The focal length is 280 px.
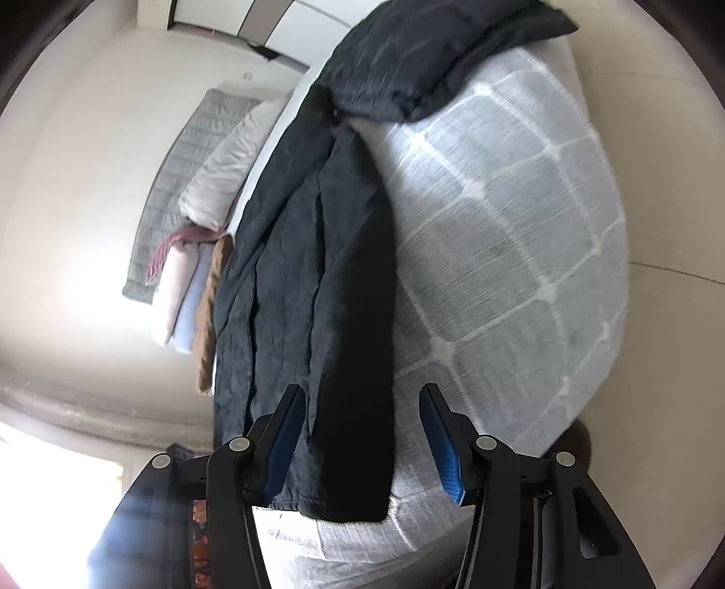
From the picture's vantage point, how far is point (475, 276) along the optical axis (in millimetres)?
127

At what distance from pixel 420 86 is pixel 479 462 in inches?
7.99

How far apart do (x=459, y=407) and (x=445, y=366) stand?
21 mm

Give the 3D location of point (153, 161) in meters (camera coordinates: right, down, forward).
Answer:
(-1.585, -1.192, 1.427)

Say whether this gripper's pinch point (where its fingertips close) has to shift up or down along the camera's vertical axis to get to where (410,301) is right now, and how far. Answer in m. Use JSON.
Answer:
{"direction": "up", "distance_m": 0.046}

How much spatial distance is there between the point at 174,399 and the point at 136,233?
4.424 feet

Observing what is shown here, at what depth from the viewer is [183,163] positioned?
1526 mm

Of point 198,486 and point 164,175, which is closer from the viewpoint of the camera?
point 198,486

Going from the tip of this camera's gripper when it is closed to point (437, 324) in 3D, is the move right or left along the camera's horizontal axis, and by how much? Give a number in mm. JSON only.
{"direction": "right", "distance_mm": 36}

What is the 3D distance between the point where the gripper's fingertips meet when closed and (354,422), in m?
0.018

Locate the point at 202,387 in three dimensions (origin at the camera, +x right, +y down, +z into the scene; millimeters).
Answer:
(-531, 226, 799)

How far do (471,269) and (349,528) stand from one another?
17.2 cm

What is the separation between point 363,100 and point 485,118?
160 mm

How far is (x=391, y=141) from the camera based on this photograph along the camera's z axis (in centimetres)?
20.9

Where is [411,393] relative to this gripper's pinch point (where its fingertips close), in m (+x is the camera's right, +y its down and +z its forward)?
(0.024, 0.002, 0.014)

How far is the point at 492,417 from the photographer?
0.109m

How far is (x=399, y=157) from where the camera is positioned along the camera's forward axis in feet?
0.630

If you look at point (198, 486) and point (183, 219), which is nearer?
point (198, 486)

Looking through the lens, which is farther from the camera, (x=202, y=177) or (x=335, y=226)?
(x=202, y=177)

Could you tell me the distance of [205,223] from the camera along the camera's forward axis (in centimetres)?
130.9

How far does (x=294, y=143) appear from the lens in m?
0.361

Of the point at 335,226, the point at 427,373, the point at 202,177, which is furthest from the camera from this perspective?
the point at 202,177

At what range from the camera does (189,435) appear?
1719mm

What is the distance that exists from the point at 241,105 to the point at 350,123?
7.157 feet

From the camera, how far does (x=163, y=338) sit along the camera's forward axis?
4.285ft

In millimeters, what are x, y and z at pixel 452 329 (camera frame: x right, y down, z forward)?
(43, 5, 132)

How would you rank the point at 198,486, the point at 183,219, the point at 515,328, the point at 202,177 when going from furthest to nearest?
the point at 183,219 → the point at 202,177 → the point at 515,328 → the point at 198,486
